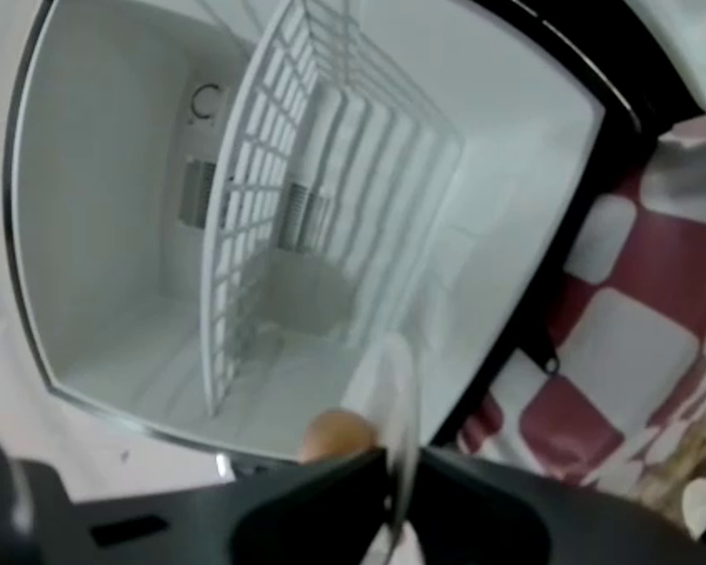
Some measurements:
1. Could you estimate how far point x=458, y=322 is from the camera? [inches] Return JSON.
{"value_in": 8.2}
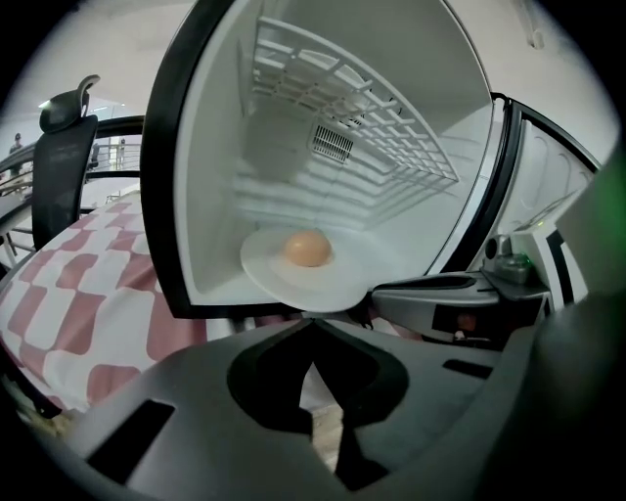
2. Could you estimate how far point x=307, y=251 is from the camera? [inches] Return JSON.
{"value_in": 5.8}
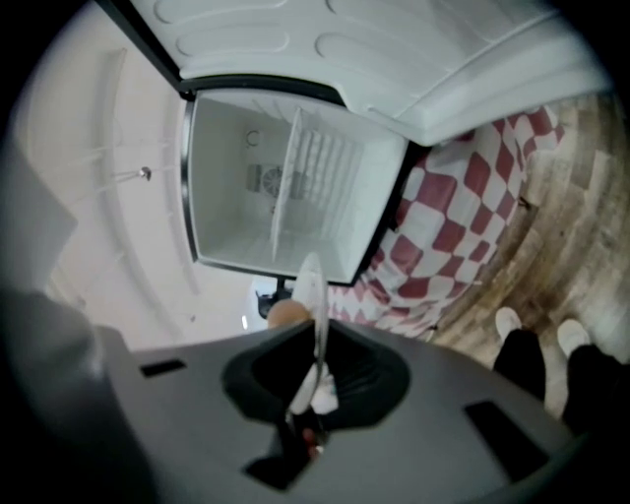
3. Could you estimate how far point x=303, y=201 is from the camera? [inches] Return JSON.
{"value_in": 18.8}
